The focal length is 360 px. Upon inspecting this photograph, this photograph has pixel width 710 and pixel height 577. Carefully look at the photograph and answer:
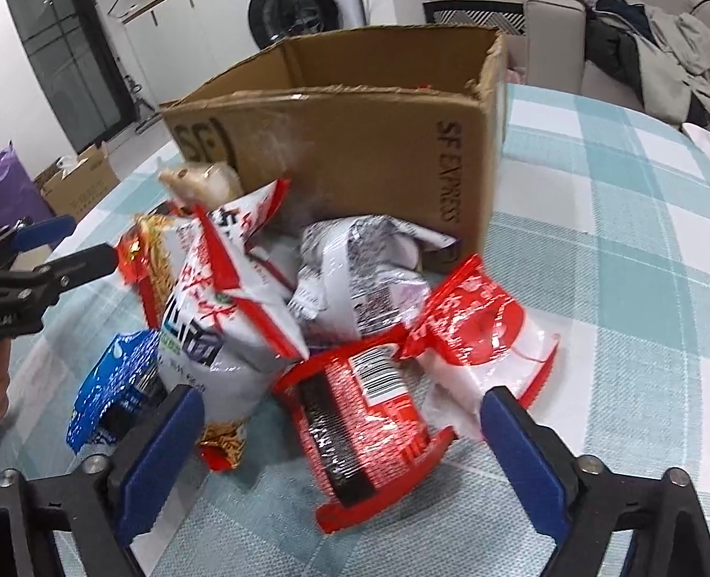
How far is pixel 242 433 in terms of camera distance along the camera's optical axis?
0.455 ft

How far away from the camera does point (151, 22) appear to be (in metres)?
1.610

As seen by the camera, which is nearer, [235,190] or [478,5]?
[235,190]

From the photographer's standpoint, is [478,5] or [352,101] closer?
[352,101]

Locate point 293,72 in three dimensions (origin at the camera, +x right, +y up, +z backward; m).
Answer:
(-0.056, 0.201, -0.287)

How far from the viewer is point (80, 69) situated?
1.581 m

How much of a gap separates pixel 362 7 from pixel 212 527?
1.660m

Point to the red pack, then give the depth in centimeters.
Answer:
(363, 430), 11.8 centimeters

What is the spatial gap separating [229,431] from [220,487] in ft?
0.109

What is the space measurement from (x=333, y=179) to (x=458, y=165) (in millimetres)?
65

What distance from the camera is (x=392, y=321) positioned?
154 mm

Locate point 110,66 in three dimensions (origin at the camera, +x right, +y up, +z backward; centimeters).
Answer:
(-176.9, 164.3, -178.8)

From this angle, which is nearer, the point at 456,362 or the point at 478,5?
the point at 456,362

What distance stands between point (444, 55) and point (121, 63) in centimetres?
283.0

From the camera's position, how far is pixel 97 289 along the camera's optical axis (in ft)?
0.815

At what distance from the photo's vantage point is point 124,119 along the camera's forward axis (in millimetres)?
2099

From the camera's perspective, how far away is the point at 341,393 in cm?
13.1

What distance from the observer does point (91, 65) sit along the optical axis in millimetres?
1645
